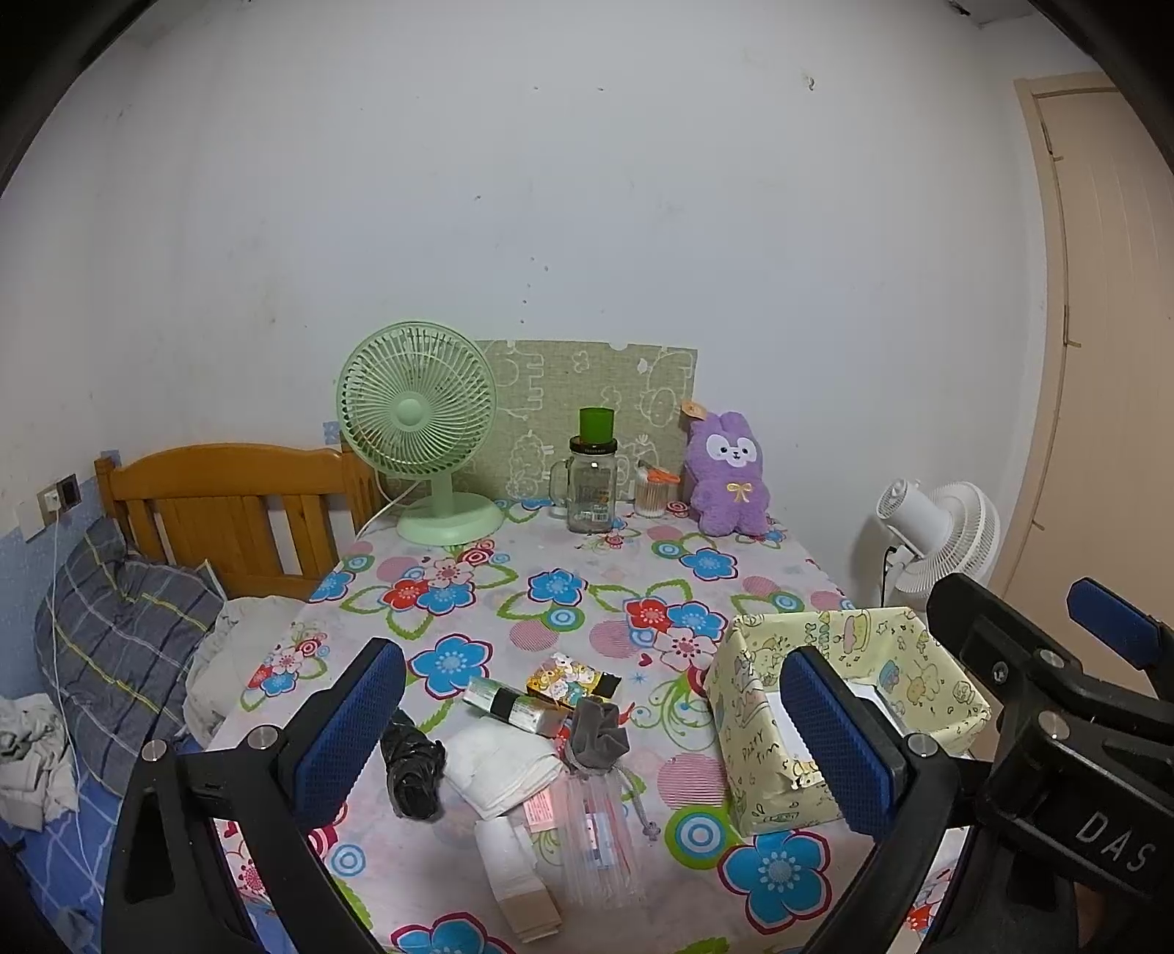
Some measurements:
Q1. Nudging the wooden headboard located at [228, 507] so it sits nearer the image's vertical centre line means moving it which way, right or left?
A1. Right.

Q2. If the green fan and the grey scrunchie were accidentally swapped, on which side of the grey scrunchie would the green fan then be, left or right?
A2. Right.

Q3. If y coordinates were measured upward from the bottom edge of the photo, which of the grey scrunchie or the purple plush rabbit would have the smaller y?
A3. The grey scrunchie.

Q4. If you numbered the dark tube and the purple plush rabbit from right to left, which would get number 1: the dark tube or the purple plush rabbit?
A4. The purple plush rabbit.

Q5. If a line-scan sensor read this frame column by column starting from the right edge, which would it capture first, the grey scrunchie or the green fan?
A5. The grey scrunchie.

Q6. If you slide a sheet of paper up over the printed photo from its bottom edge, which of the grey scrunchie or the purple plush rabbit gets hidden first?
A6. The grey scrunchie.

